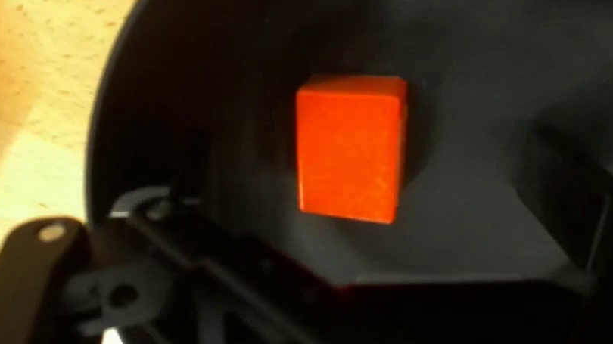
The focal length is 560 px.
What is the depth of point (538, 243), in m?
0.167
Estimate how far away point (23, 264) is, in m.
0.096
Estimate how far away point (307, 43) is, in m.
0.157
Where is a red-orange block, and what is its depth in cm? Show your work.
Position in the image: (349, 149)
Edges: (351, 75), (351, 219)
Size in pixels = 219 - 75 = 144 px
Real size ~ 4.2 cm
Distance from the camera = focal length * real size / size in pixels = 560 * 4.2 / 144 = 16.3 cm
